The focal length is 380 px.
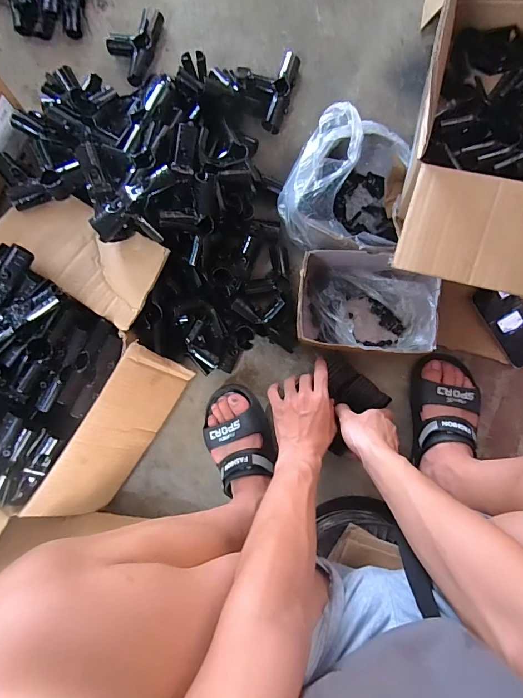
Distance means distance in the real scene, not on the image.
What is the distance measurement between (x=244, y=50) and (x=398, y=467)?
764mm

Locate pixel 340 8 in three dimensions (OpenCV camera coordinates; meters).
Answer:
(0.148, -0.635, 0.698)

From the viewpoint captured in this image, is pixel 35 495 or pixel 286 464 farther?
pixel 35 495

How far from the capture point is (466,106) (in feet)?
1.782

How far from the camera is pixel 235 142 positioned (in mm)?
611

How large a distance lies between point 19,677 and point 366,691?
0.784ft

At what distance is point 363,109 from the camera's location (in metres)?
0.689

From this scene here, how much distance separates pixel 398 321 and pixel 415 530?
1.181ft

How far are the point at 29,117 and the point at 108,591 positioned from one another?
75.5 cm

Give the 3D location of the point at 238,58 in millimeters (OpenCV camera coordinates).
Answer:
(-43, -541, 698)

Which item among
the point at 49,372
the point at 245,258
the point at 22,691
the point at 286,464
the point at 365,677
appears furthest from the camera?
the point at 245,258

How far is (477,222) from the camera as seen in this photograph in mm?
477

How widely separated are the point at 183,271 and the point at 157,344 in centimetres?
12.2

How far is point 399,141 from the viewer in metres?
0.612

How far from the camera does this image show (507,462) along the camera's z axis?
0.471 m

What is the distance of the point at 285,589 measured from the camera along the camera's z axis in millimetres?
323

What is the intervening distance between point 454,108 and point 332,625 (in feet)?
2.253

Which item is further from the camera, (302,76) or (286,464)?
(302,76)

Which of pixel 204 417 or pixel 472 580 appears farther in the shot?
pixel 204 417

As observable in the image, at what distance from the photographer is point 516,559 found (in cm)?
31.4

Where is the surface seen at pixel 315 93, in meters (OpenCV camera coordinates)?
(0.099, -0.469, 0.689)

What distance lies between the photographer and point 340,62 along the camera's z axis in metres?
0.690

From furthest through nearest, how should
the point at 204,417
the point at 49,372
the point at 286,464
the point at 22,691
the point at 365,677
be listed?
1. the point at 204,417
2. the point at 49,372
3. the point at 286,464
4. the point at 365,677
5. the point at 22,691
